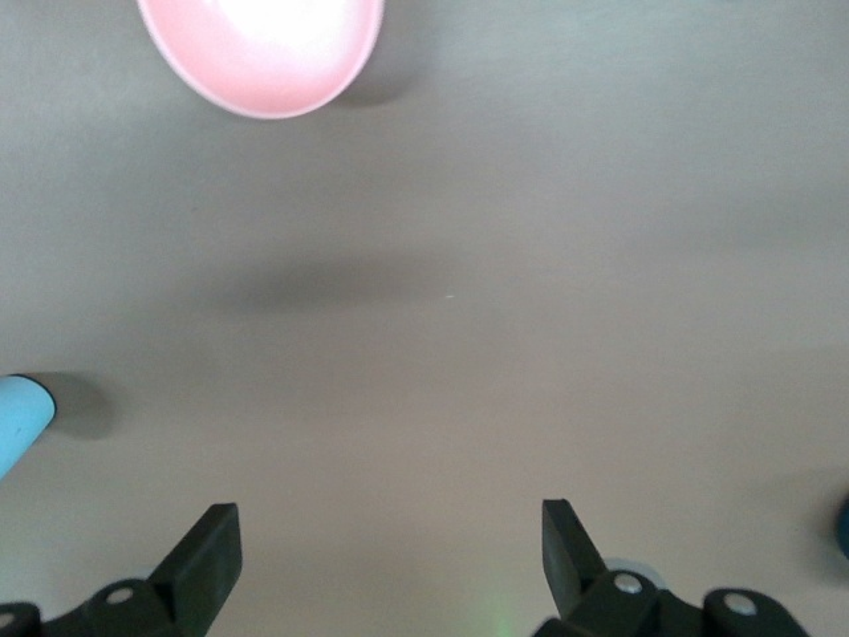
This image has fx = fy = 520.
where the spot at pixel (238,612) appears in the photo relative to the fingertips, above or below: below
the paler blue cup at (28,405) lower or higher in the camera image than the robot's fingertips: higher
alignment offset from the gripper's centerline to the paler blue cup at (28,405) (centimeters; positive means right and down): -33.0, 4.5
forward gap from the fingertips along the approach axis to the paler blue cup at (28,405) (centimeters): 27.3
